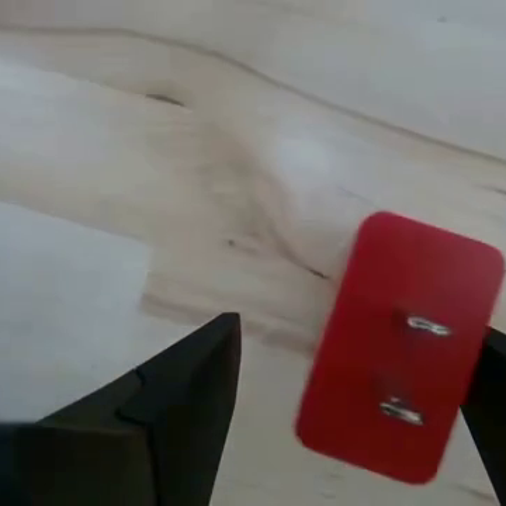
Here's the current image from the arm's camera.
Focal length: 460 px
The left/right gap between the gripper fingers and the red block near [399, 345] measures 0.7 cm to the right.
